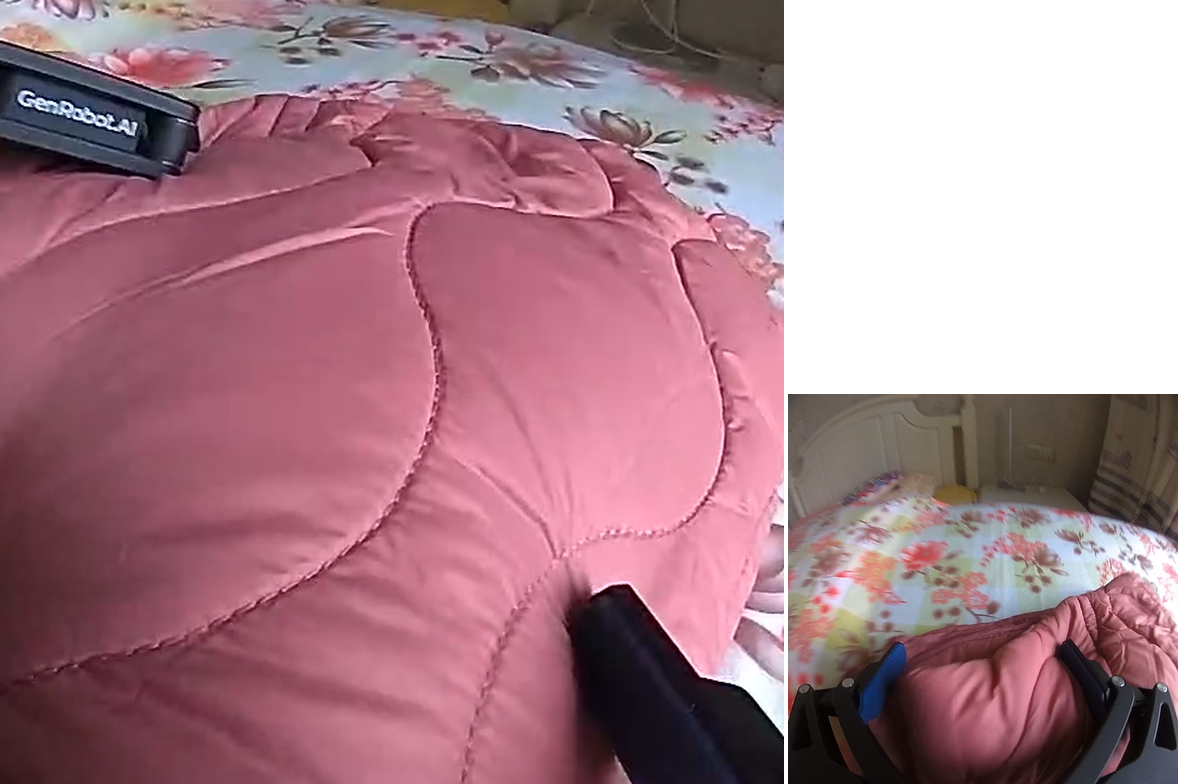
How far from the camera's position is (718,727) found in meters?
0.084

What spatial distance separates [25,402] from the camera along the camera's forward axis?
112 millimetres

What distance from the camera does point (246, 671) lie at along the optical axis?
0.275 feet

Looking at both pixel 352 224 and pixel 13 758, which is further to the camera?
pixel 352 224

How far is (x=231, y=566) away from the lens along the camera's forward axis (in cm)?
9.2

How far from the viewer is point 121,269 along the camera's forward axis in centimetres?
13.0

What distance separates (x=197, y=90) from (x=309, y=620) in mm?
369

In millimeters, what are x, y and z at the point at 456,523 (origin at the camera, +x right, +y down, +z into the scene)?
(9, 17, 106)

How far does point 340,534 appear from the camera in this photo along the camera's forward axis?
0.098 metres

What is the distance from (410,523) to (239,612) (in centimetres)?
2.5

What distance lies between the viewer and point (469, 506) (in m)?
0.108

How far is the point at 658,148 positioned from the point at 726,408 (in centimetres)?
25.5

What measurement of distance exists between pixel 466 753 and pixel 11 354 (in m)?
0.089

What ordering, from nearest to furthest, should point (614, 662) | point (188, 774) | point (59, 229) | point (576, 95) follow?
point (188, 774) → point (614, 662) → point (59, 229) → point (576, 95)

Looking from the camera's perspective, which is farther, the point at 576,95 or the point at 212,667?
the point at 576,95

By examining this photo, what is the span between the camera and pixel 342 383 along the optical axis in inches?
4.41

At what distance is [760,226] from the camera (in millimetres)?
330

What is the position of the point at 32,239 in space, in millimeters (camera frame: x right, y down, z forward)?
(-65, -28, 136)

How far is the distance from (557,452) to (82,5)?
460mm

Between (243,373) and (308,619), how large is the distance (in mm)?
37

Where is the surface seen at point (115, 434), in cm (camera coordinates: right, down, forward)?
(-3.7, 0.6, 10.4)

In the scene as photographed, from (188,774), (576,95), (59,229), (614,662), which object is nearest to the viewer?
(188,774)
